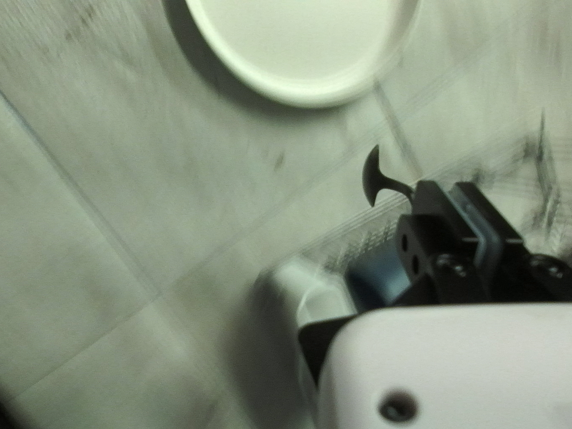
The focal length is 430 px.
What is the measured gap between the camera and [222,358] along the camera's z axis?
0.505 meters

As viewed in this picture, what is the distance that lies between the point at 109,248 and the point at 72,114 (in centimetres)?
13.5

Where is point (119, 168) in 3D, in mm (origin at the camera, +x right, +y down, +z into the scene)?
(-164, -46, 417)

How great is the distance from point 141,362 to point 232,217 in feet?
0.633

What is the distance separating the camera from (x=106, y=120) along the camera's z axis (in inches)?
15.82

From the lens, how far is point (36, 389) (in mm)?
446

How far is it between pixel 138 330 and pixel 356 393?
444 mm

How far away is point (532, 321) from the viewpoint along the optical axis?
79mm

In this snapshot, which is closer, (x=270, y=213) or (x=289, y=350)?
(x=270, y=213)

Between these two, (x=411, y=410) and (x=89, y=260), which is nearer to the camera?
(x=411, y=410)

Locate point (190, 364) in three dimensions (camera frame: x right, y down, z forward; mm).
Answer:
(-111, 174, 494)

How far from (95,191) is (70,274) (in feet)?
0.294

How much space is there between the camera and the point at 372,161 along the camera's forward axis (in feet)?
1.640

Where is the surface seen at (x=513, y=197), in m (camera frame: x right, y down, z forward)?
(0.303, -0.023, 0.579)

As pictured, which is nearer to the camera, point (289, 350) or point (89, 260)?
point (89, 260)

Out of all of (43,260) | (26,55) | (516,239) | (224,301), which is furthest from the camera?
(224,301)

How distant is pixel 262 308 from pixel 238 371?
8.5 cm

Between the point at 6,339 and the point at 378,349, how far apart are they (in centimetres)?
47.2

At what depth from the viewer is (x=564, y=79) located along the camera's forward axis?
0.553 meters

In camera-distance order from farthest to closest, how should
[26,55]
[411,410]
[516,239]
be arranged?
[26,55] > [516,239] > [411,410]

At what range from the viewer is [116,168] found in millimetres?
416

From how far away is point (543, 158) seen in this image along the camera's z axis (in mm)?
578

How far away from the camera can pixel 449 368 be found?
71 mm
